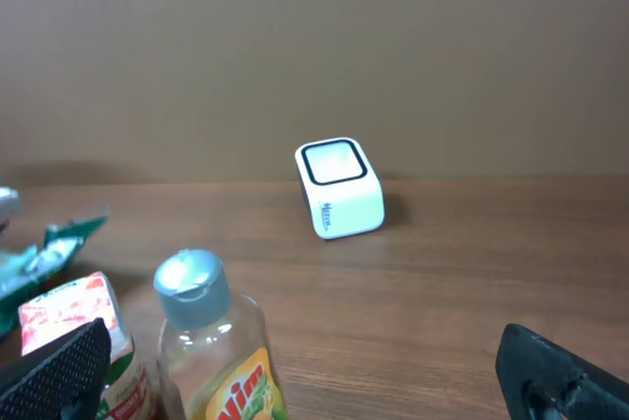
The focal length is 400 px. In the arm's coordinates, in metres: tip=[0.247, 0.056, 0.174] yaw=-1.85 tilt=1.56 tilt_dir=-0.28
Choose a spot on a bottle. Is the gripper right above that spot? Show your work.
Bottle: pixel (215, 338)
Where the gripper would land: below the image
Offset right in the image: about -0.048 m
Offset up in the image: about 0.067 m
Image right, in the arm's axes = (cos(yaw), sin(yaw)) = (cos(-1.85), sin(-1.85)) = (-0.276, -0.961)
Image up, in the arm's axes = (-sin(yaw), cos(yaw)) = (0.961, -0.276)
Move = offset right * image right + offset up * image up = -0.048 * (-0.276, -0.961) + 0.067 * (0.961, -0.276) = (0.078, 0.028) m
New position = tip + move = (0.247, 0.056) + (0.078, 0.028) = (0.325, 0.084) m
Distance to move = sqrt(0.078^2 + 0.028^2) = 0.083 m
Lined up (within 0.02 m)? 0.083 >= 0.02, so no
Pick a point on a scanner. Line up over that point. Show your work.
Scanner: pixel (340, 187)
Where the gripper would land: below the image
Offset right in the image: about 0.025 m
Offset up in the image: about 0.375 m
Image right, in the arm's axes = (cos(yaw), sin(yaw)) = (cos(-1.85), sin(-1.85)) = (-0.276, -0.961)
Image up, in the arm's axes = (-sin(yaw), cos(yaw)) = (0.961, -0.276)
Move = offset right * image right + offset up * image up = 0.025 * (-0.276, -0.961) + 0.375 * (0.961, -0.276) = (0.353, -0.128) m
New position = tip + move = (0.247, 0.056) + (0.353, -0.128) = (0.600, -0.072) m
Distance to move = sqrt(0.353^2 + (-0.128)^2) = 0.375 m
Lined up to begin with (within 0.02 m)? 0.375 >= 0.02, so no
